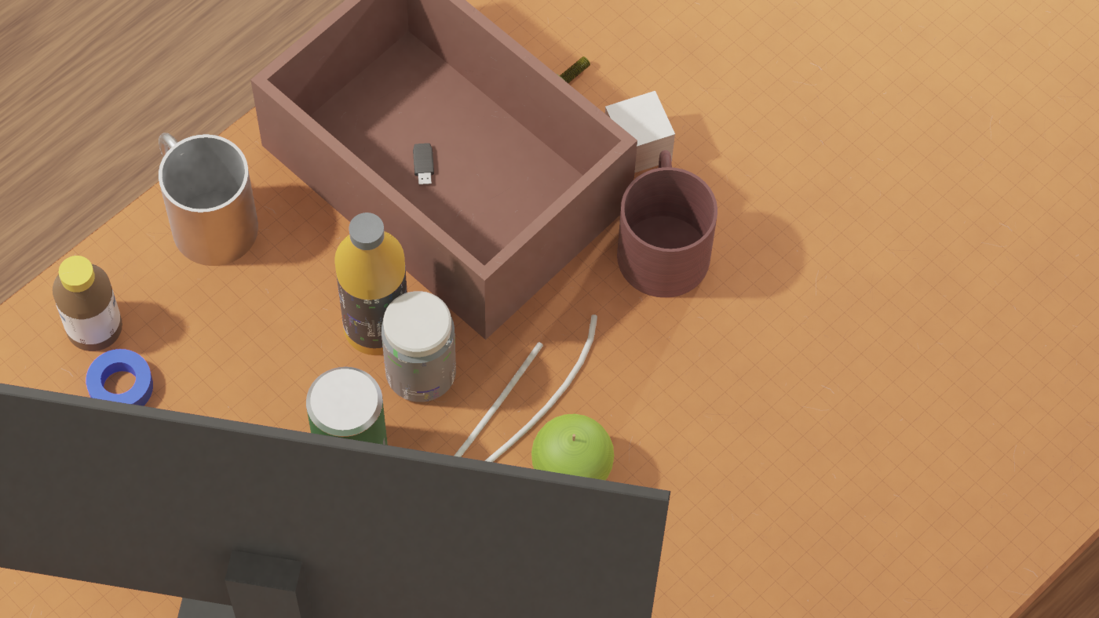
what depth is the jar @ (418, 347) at Roughly 2.19 m from the viewpoint.
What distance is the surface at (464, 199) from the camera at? Approximately 2.38 m.
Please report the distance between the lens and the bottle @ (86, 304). The bottle @ (86, 304) sits about 2.23 m away.
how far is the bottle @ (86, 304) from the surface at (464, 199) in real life roughly 0.38 m
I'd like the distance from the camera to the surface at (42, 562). Roughly 2.03 m.
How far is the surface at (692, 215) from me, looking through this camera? The camera is 2.35 m from the surface at (692, 215).
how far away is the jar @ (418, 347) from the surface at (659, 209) 0.30 m
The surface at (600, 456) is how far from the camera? About 2.20 m.
